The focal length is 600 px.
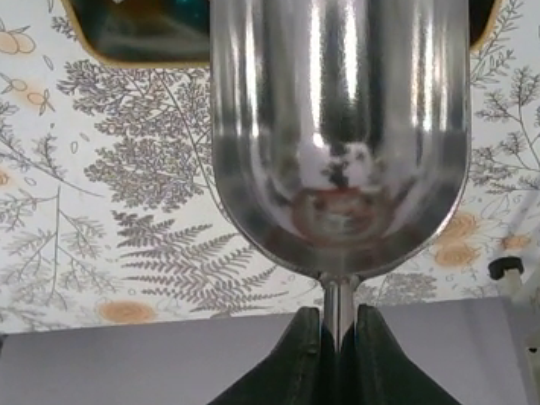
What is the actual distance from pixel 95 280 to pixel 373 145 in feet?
1.041

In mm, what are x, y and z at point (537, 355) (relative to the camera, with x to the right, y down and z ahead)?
(166, 95, 353)

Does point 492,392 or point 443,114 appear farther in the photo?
point 492,392

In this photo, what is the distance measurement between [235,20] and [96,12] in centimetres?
6.9

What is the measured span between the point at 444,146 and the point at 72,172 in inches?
8.78

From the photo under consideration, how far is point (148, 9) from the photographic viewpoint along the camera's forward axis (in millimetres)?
190

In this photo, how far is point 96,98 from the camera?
0.258 metres

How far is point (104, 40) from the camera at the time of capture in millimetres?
176

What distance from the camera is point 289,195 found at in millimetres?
128

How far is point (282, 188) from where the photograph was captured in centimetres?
12.8

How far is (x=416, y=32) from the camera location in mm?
119

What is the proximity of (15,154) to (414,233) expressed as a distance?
222mm

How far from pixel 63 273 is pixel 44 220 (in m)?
0.065

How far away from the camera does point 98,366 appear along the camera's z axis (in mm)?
497

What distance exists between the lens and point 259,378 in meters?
0.085

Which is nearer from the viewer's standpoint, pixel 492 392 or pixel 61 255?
pixel 61 255

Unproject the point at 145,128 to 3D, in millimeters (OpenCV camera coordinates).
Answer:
(-55, -33, 276)

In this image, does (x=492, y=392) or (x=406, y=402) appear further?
(x=492, y=392)

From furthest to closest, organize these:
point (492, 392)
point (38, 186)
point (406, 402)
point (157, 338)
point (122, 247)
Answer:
point (157, 338) → point (492, 392) → point (122, 247) → point (38, 186) → point (406, 402)

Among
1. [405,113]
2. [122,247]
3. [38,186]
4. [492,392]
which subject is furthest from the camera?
[492,392]

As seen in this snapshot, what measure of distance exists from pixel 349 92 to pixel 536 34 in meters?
0.146

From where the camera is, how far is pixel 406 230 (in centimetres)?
12.7

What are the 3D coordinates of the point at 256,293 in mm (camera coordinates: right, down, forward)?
(-9, 64, 426)
